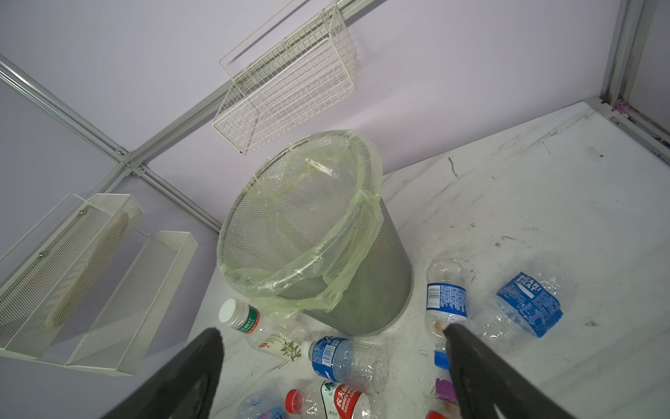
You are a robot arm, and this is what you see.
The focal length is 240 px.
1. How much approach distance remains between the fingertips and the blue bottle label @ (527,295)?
6.4 in
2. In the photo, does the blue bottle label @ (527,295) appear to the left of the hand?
nope
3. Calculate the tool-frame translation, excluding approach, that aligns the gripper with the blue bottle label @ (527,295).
right: 10.4 in, down: 6.2 in
